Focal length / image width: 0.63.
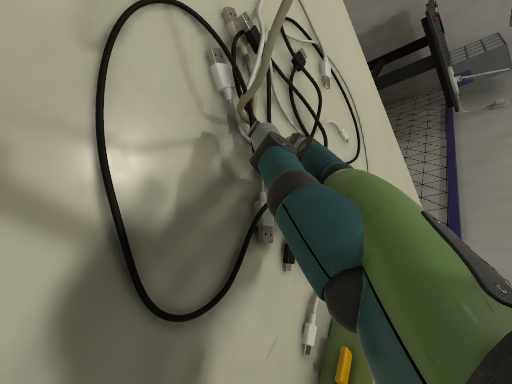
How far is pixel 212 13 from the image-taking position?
0.857 ft

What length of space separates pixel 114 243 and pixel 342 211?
111 millimetres

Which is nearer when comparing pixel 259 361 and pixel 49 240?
pixel 49 240

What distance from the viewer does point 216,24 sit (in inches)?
10.32

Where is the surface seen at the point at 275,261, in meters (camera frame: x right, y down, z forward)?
(0.015, 0.054, 0.256)

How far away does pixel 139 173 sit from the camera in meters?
0.18

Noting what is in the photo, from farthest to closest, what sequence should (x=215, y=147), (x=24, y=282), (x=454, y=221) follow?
(x=454, y=221) → (x=215, y=147) → (x=24, y=282)

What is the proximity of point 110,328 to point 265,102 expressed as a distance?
0.715ft

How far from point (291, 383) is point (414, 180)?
5.501ft

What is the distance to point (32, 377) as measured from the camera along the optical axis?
0.401 ft

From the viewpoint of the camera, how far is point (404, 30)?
8.588ft

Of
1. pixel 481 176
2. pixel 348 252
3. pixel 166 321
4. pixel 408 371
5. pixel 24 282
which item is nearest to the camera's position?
pixel 408 371

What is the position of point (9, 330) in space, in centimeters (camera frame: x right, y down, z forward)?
(-9.0, 5.0, 12.0)

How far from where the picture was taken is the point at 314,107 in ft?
1.24

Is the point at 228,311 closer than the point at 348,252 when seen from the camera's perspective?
No

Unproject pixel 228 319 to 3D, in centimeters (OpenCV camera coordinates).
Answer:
(-1.7, 7.9, 20.5)

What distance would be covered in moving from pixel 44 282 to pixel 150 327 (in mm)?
55

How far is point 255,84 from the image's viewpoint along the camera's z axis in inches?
6.72

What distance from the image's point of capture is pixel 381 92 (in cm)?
293.7

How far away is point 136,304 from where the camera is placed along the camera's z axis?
16.0 centimetres

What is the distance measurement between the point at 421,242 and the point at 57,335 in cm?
13.8

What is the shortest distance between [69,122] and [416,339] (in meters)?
0.16

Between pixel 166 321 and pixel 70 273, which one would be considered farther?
pixel 166 321
